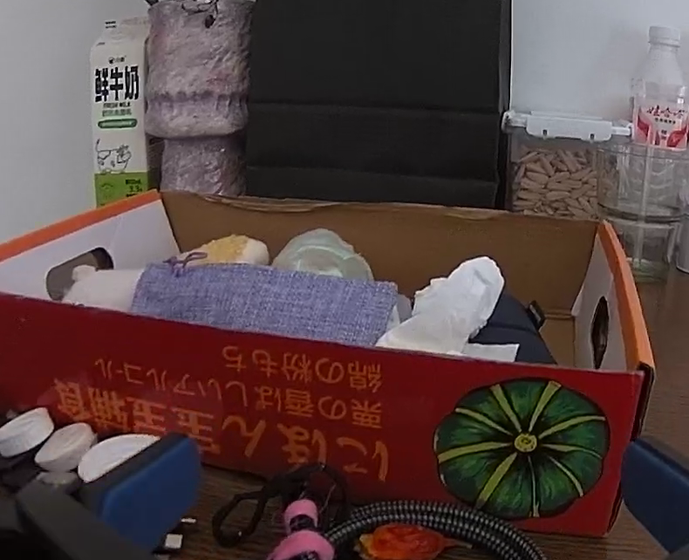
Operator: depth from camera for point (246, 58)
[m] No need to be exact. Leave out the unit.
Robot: 0.68
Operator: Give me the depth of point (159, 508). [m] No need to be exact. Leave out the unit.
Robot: 0.11
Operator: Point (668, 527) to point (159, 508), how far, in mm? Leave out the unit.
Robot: 91
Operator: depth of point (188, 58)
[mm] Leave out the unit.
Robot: 647
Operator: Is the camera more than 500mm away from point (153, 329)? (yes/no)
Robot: No.
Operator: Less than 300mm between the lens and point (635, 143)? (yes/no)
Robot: No.
